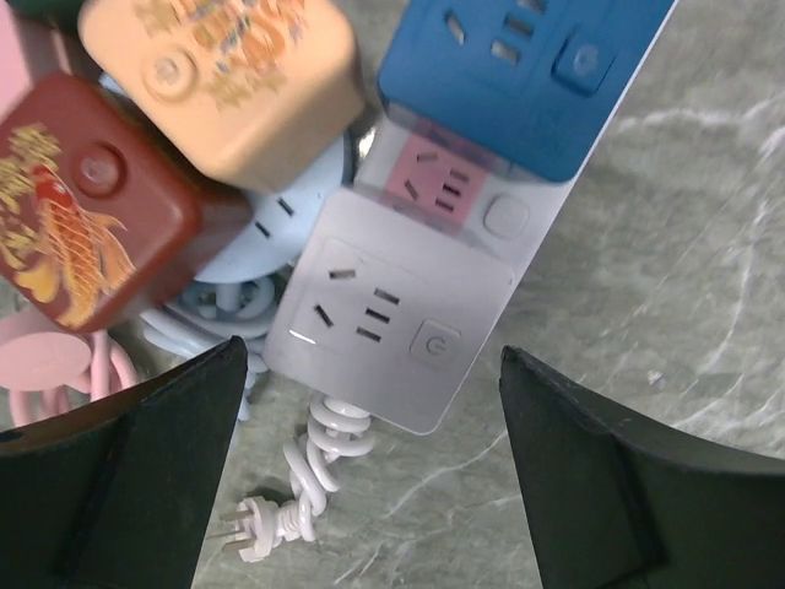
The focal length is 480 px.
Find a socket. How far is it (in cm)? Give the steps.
Position in the image: (390, 307)
Opposite edges: (295, 271), (475, 355)
Size in pixels = √((475 − 295)² + (355 − 271)²) = 199 px
True size ≈ 5.7 cm
Depth = focal length × true size / size in pixels = 480 × 5.7 / 199 = 13.7 cm
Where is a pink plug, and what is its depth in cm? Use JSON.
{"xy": [44, 358], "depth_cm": 20.1}
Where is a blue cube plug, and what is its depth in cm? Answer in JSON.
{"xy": [528, 79], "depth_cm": 12.1}
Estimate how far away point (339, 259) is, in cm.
13.5
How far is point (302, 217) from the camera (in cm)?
18.7
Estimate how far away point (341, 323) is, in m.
0.140
